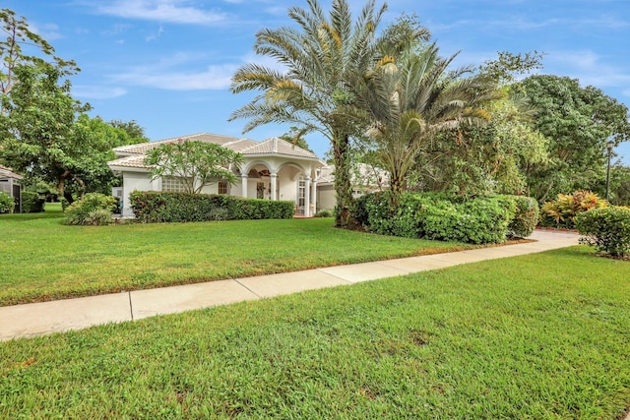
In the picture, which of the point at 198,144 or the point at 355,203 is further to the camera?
the point at 198,144

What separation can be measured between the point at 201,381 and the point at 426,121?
34.5 feet

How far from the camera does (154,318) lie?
3.58 m

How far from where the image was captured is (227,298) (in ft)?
14.3

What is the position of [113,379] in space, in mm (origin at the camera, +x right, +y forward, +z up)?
(-1537, 2402, -1293)

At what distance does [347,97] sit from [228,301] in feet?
28.6

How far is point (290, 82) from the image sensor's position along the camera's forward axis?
35.7 ft

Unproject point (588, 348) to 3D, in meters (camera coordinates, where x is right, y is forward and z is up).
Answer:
(2.57, 2.96, -1.30)

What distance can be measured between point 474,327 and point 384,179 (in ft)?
51.8

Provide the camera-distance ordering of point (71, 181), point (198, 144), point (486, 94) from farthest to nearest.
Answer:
point (71, 181) > point (198, 144) > point (486, 94)

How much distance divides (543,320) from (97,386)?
14.5 ft

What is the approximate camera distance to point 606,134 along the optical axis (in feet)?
64.1

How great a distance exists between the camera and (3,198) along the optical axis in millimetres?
20297

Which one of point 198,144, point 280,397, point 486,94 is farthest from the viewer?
point 198,144

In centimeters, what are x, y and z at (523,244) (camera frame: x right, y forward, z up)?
(685, 1035, -113)

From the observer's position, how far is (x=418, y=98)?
10.6 meters

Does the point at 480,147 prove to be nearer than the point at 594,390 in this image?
No

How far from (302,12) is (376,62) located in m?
3.22

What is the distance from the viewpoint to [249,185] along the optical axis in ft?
73.8

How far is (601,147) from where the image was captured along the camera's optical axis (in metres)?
20.3

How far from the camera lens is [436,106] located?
1054 cm

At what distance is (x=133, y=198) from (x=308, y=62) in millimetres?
10102

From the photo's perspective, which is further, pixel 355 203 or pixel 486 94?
pixel 355 203
